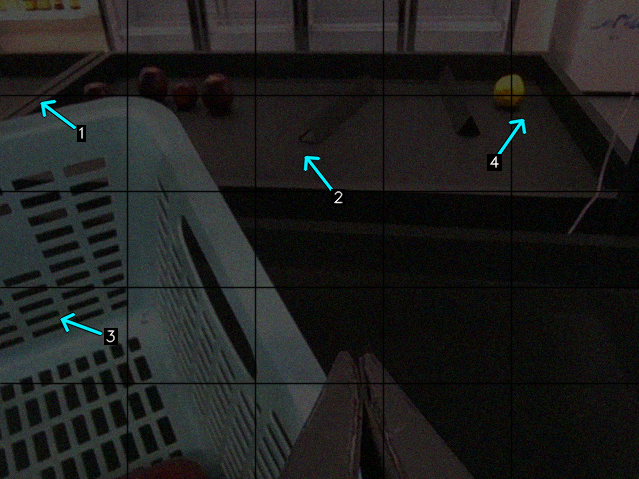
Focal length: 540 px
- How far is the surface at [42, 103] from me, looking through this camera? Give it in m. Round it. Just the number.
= 1.20
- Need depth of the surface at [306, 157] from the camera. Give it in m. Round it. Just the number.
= 1.07
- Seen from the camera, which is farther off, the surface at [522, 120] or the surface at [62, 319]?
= surface at [522, 120]
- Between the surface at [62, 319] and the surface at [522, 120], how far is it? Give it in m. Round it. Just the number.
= 1.10
